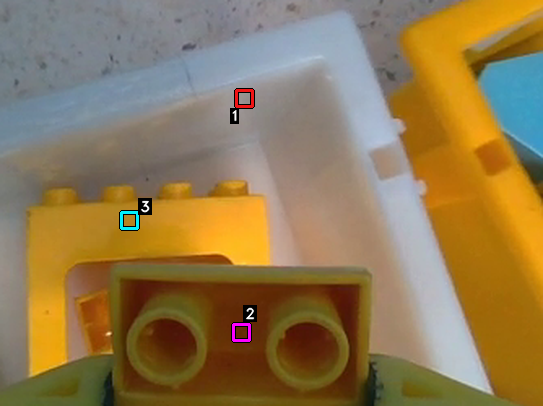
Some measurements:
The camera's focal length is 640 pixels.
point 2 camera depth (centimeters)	7.8
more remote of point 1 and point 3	point 3
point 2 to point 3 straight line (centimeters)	9.5
